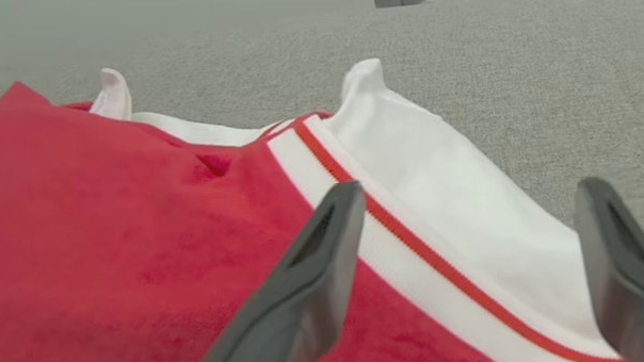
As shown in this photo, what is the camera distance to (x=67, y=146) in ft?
0.58

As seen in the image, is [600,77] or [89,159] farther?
[600,77]

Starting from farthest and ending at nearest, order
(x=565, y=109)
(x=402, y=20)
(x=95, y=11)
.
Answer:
(x=95, y=11), (x=402, y=20), (x=565, y=109)

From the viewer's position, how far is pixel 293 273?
0.282 ft

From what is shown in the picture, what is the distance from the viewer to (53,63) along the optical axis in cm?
41.3

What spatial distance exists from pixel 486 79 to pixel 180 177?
0.17m

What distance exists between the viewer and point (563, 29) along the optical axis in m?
0.29

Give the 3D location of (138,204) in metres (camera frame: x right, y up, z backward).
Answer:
(-0.048, -0.006, -0.159)

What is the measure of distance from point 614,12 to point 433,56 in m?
0.13

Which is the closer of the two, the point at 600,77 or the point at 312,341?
the point at 312,341

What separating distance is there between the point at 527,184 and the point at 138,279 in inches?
5.33

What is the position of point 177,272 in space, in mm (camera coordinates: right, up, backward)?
(-35, -22, -147)

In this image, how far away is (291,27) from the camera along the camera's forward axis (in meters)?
0.38

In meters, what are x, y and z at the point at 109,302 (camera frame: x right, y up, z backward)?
(-0.049, -0.029, -0.143)

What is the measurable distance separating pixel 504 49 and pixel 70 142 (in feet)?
0.70

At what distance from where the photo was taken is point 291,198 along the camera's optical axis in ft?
0.48

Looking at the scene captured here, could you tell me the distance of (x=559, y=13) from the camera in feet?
1.02

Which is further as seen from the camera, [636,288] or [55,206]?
[55,206]

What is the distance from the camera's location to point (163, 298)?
14.2cm

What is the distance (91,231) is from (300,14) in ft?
1.95

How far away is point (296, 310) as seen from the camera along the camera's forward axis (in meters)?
0.08

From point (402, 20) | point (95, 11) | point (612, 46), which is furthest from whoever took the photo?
point (95, 11)
